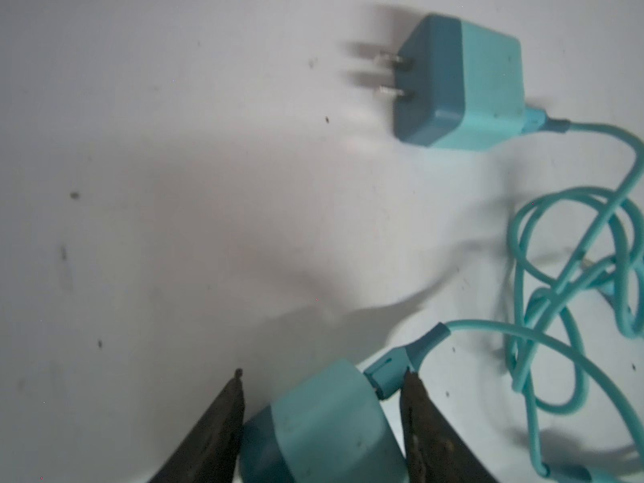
Please report the distance between the lens and pixel 318,220. Answer in m. Leave out the unit.

0.109

Please report the distance between the lens and pixel 24,339. Answer in m. Leave out the unit.

0.086

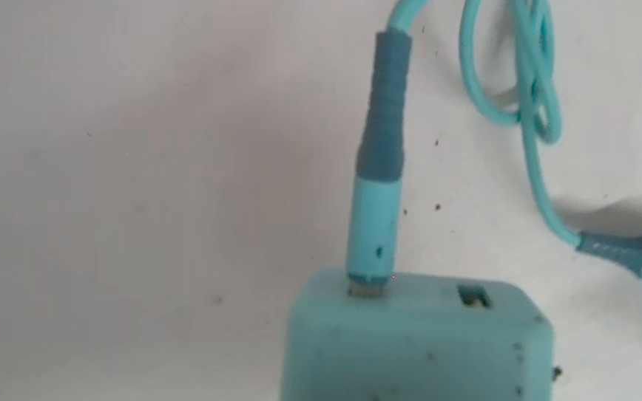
Please report the distance between the lens and pixel 405,339. Answer in m. Leave out the unit.

0.071

Please report the distance between the lens and pixel 12,111. Answer in m. Leave out the unit.

0.172

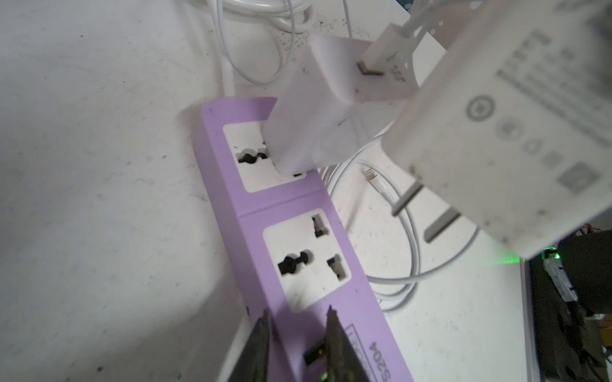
Please report the distance between the lens and pixel 570,259. Answer in m. Leave out the unit.

0.226

Please report the distance between the lens and pixel 103,229. Answer in m. Leave out the unit.

0.101

